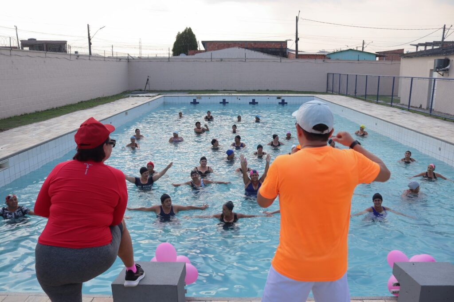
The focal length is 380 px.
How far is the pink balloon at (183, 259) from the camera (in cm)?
428.1
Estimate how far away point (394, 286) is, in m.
3.902
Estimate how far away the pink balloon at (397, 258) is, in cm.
421.1
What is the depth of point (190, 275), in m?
3.949
